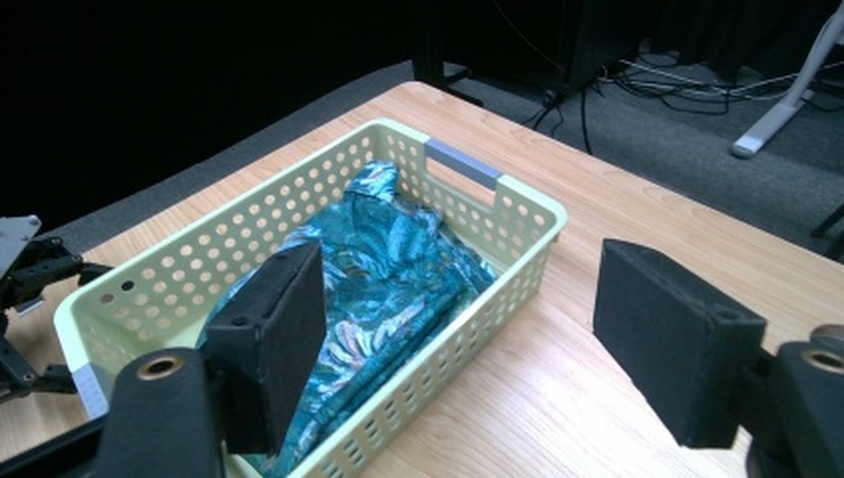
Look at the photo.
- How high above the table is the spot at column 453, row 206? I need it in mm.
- Around 35mm
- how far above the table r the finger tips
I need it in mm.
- Around 214mm
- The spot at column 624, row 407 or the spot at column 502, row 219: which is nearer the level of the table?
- The spot at column 624, row 407
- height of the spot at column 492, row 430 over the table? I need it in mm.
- Around 0mm
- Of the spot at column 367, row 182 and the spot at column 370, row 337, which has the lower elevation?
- The spot at column 370, row 337
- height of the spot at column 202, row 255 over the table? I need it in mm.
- Around 59mm
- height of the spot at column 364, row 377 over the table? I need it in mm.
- Around 40mm
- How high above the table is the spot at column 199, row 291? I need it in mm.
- Around 31mm
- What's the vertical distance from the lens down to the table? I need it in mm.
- Around 301mm
